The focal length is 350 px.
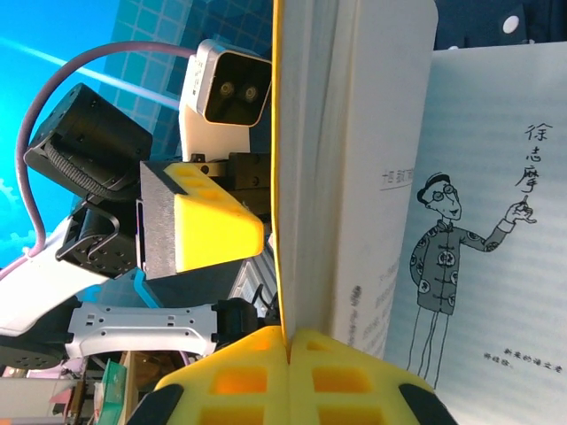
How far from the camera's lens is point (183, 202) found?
5.58 inches

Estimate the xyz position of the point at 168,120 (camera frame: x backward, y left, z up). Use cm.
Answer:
(-68.7, 23.1, 18.9)

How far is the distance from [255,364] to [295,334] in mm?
16

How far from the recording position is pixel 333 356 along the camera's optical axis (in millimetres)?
73

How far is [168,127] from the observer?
2.272ft

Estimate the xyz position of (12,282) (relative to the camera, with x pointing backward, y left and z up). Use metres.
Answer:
(-0.336, 0.266, -0.065)

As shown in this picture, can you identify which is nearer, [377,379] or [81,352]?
[377,379]

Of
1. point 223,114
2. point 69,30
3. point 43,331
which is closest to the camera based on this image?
point 223,114

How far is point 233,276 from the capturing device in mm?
883

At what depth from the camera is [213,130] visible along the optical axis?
224 mm

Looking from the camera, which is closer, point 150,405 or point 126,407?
point 150,405

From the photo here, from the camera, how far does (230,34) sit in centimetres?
65.6

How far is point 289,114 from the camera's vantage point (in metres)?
0.088

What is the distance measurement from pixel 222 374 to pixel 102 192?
0.218 metres

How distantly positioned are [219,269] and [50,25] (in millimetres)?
582

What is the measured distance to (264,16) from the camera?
66.2cm

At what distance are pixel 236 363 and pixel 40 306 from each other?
1.269 ft
